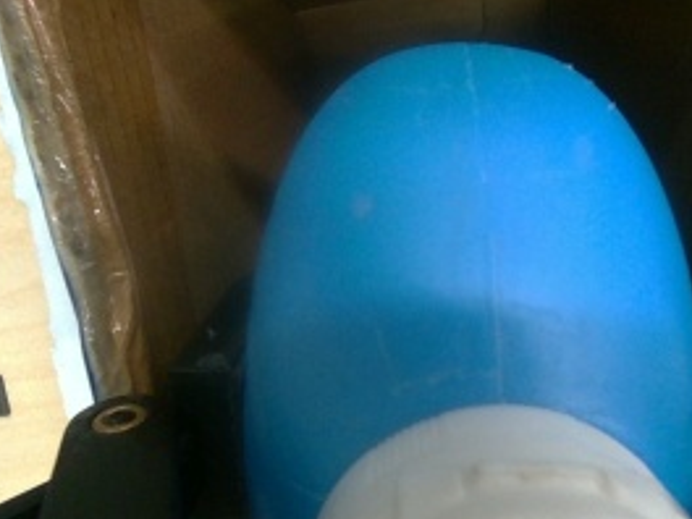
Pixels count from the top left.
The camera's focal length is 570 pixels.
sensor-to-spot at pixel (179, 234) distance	3 inches
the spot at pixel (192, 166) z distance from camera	3 inches
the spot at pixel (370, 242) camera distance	3 inches
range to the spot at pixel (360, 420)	3 inches
